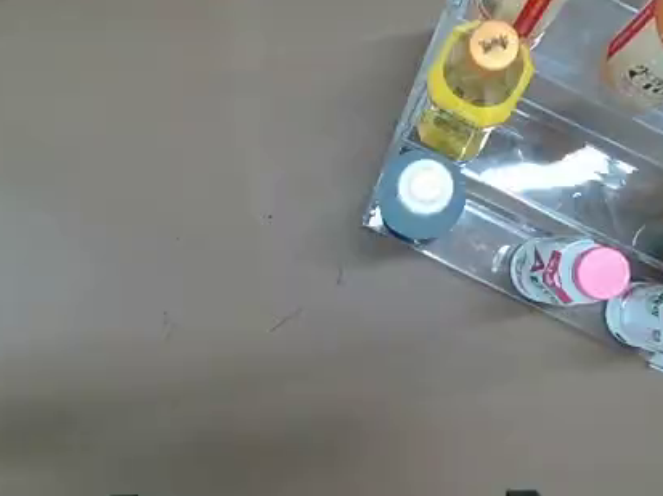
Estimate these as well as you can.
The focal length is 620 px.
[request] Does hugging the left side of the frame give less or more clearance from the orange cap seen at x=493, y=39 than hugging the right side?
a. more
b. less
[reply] a
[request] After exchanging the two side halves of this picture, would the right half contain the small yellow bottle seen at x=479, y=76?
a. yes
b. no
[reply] b
